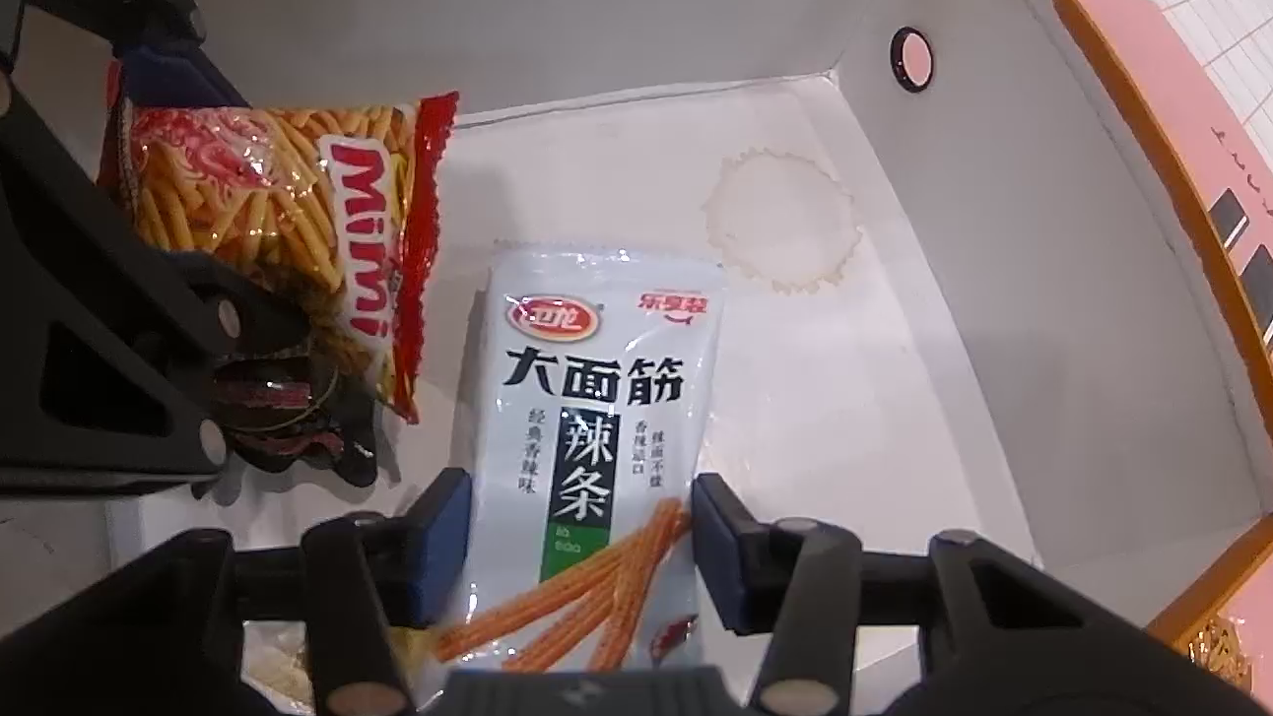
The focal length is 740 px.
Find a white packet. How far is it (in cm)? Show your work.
Pixel: (598, 346)
Opposite edges: (475, 453), (694, 469)
Span in the image = sqrt((694 - 475)**2 + (469 - 453)**2) = 220 px
Actual span ~ 4.3 cm
Distance from the camera = focal length * actual span / span in the image = 740 * 4.3 / 220 = 14.5 cm
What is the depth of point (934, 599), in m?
0.078
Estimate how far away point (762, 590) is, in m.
0.095
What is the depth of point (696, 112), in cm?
25.5
